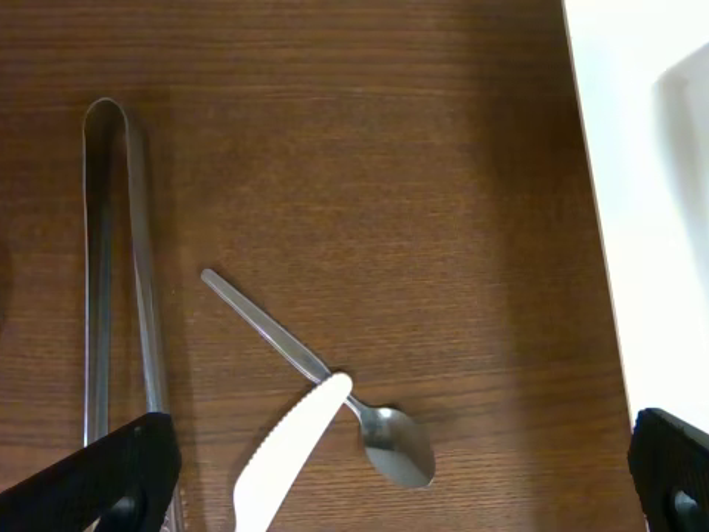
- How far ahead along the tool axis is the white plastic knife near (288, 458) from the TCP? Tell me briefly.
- The white plastic knife near (288, 458): 8.7 cm.
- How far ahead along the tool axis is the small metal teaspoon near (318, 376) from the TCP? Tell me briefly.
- The small metal teaspoon near (318, 376): 10.8 cm.
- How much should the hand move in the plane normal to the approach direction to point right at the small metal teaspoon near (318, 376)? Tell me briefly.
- Go 4.1 cm left and 7.2 cm down.
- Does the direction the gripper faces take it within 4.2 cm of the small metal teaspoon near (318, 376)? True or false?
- false
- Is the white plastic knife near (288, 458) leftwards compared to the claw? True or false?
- true
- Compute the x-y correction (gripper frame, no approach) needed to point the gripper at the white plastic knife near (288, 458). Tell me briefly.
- Move 5.4 cm left and 10.2 cm down.
